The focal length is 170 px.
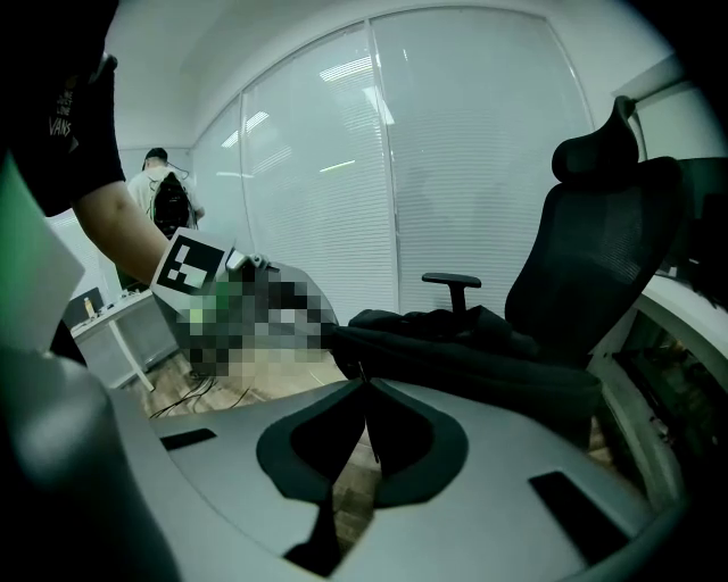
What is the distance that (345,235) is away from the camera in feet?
3.32

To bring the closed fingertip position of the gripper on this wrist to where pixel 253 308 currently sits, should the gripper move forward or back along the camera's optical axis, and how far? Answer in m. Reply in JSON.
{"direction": "forward", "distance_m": 0.069}

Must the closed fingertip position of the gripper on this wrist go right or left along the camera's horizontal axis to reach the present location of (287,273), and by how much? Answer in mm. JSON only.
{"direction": "left", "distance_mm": 90}

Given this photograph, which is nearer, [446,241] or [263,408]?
[263,408]

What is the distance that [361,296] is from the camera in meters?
1.13

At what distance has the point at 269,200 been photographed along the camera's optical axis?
44.04 inches

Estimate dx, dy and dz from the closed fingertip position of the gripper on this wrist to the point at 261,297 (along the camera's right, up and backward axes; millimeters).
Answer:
(-114, 47, -75)

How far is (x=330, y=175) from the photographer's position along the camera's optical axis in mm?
904

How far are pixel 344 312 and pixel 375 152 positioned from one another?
1.02 metres

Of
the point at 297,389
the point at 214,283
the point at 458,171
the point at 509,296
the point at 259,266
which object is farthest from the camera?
the point at 297,389

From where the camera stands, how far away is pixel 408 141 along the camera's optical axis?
27.73 inches

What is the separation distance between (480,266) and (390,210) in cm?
56.6

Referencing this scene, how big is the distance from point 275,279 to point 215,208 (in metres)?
2.11

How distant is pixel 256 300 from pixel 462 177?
97.6cm

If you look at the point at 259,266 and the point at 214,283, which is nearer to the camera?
the point at 214,283

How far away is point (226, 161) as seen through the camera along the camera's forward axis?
114.3 centimetres

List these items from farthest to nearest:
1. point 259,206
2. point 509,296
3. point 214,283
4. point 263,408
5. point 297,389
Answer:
point 259,206, point 297,389, point 509,296, point 214,283, point 263,408

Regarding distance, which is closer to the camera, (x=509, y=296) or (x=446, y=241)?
(x=509, y=296)

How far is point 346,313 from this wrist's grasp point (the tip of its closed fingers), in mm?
1125

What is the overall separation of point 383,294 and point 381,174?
695 millimetres

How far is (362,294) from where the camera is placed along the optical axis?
3.672ft

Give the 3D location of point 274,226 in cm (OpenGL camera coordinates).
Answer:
(-69.5, 50.2, -118.2)

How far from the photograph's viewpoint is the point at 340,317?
49.42 inches

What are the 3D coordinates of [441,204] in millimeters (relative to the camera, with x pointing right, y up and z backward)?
(384, 447, -774)

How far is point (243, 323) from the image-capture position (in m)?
0.17

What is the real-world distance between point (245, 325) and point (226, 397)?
4.232 ft

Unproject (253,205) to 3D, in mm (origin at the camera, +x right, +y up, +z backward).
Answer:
(-930, 722, -1188)
